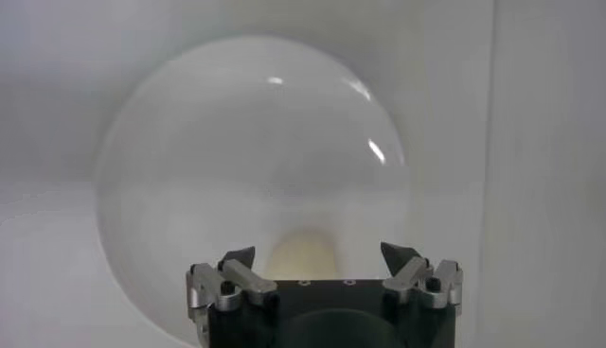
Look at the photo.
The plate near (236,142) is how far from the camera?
313 mm
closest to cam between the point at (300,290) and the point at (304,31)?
the point at (300,290)
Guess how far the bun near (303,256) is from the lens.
341 mm
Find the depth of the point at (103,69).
279 mm
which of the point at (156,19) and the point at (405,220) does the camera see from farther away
the point at (405,220)
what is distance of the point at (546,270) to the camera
463 mm
